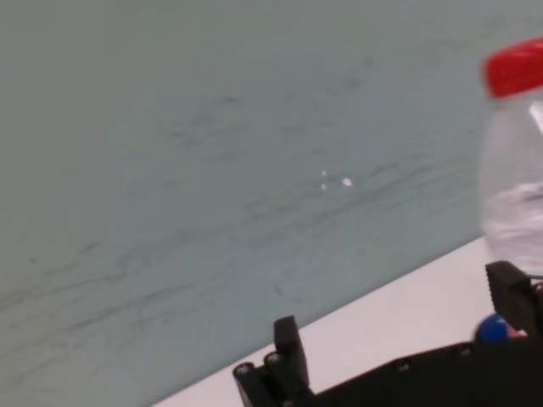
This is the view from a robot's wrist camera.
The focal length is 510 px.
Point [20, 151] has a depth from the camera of 41 cm.
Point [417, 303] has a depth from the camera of 50 cm.
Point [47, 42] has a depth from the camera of 40 cm.
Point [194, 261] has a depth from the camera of 47 cm.
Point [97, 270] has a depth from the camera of 44 cm.
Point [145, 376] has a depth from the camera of 47 cm.
